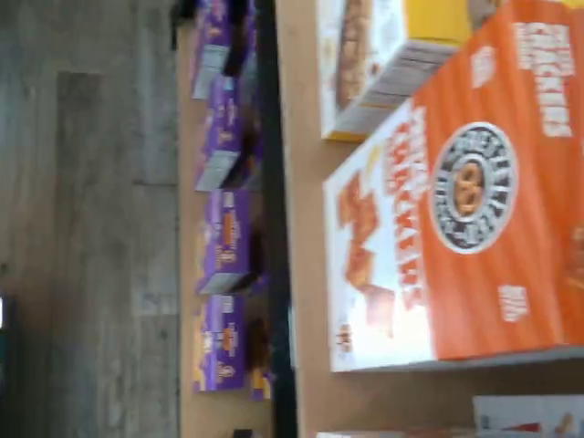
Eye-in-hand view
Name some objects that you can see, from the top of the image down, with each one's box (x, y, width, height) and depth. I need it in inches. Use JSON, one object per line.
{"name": "orange cracker box", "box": [324, 0, 260, 371], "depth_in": 9.8}
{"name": "purple box", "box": [192, 0, 41, 99], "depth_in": 37.2}
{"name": "yellow and white box", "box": [317, 0, 177, 141], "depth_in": 13.4}
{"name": "purple box", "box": [195, 75, 48, 116], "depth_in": 35.0}
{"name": "purple box", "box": [196, 190, 54, 105], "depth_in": 33.1}
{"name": "purple box", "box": [193, 296, 52, 95], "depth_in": 31.1}
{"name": "purple box", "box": [251, 369, 22, 33], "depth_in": 35.8}
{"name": "white box", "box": [474, 395, 110, 43], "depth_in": 12.7}

